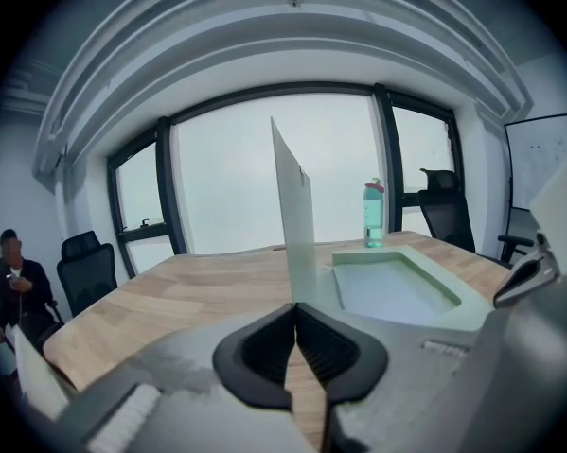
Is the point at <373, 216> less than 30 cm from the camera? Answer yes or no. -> No
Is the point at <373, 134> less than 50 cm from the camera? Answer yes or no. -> No
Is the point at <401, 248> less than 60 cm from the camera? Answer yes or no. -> Yes
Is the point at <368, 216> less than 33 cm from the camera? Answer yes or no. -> No
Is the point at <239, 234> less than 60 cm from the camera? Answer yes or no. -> No
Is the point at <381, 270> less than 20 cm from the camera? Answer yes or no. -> No
